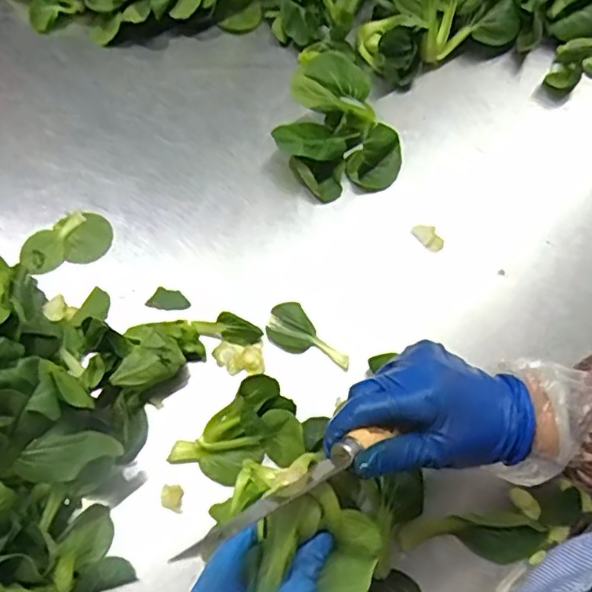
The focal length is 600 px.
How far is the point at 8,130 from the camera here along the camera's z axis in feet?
1.924

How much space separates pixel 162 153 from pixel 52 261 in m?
0.145

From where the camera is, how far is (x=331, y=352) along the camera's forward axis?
0.497 m

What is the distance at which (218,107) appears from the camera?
1.969 ft

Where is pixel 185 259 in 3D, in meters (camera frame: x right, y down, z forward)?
(-0.098, -0.033, 0.527)

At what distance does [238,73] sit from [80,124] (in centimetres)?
16.7

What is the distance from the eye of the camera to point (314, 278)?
1.704 ft

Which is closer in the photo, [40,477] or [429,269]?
[40,477]

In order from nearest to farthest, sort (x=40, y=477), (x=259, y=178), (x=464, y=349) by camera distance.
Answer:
(x=40, y=477), (x=464, y=349), (x=259, y=178)

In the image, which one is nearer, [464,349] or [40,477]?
[40,477]

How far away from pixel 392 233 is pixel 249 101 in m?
0.200

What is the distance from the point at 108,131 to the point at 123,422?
0.289m

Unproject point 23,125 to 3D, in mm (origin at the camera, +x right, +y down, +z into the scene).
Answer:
(-267, -167, 588)

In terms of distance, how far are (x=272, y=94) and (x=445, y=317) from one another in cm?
28.1

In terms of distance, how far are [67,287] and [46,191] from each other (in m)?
0.107

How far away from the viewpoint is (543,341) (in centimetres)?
50.6

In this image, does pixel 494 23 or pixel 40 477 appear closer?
pixel 40 477

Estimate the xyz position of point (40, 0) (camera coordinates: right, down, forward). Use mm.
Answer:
(-267, -308, 625)

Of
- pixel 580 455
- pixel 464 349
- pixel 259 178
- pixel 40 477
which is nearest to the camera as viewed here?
pixel 580 455

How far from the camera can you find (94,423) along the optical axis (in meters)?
0.439

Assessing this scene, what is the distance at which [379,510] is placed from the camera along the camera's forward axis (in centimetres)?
43.3

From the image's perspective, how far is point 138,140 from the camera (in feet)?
1.899

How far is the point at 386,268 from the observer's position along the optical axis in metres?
0.530
